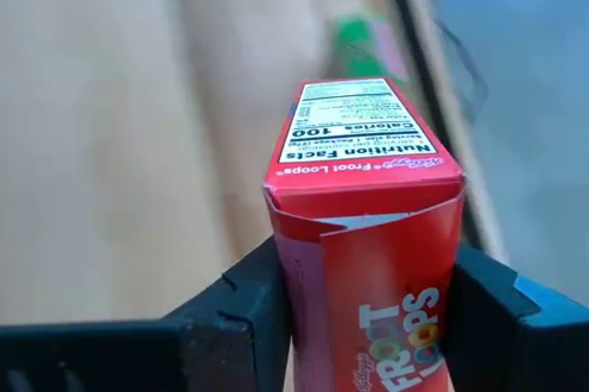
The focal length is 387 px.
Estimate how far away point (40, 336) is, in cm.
3.5
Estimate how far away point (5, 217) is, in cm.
26.8
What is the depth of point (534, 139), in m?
1.427
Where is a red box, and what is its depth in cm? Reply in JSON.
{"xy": [367, 238], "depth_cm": 7.3}
